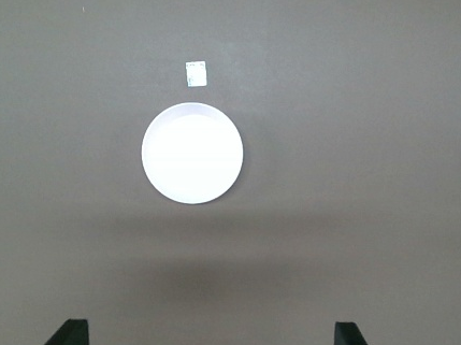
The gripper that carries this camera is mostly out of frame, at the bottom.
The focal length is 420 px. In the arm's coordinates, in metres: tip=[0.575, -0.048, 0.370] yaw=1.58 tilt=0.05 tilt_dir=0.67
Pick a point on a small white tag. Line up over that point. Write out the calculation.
Small white tag: pixel (198, 73)
Where the gripper would land: (223, 186)
Error right in the picture ≈ -0.029 m
Error up in the picture ≈ 0.140 m
Picture right, in the arm's axes = (cos(yaw), sin(yaw)) = (cos(1.58), sin(1.58)) = (-0.009, 1.000)
Picture up, in the arm's axes = (-sin(yaw), cos(yaw)) = (-1.000, -0.009)
Move = error right × picture right + error up × picture up = -0.029 × (-0.009, 1.000) + 0.140 × (-1.000, -0.009) = (-0.140, -0.030) m
New position = tip + move = (0.575, -0.048) + (-0.140, -0.030) = (0.435, -0.078) m
Length of the move = √((-0.140)² + (-0.030)²) = 0.143 m
Lined up before the move (within 0.02 m)? 0.143 ≥ 0.02, so no
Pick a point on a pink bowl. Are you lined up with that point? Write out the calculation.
Pink bowl: pixel (193, 153)
Where the gripper would land: (223, 186)
Error right in the picture ≈ -0.037 m
Error up in the picture ≈ 0.040 m
Picture right, in the arm's axes = (cos(yaw), sin(yaw)) = (cos(1.58), sin(1.58)) = (-0.009, 1.000)
Picture up, in the arm's axes = (-sin(yaw), cos(yaw)) = (-1.000, -0.009)
Move = error right × picture right + error up × picture up = -0.037 × (-0.009, 1.000) + 0.040 × (-1.000, -0.009) = (-0.040, -0.037) m
New position = tip + move = (0.575, -0.048) + (-0.040, -0.037) = (0.535, -0.085) m
Length of the move = √((-0.040)² + (-0.037)²) = 0.054 m
Lined up (within 0.02 m)? 0.054 ≥ 0.02, so no
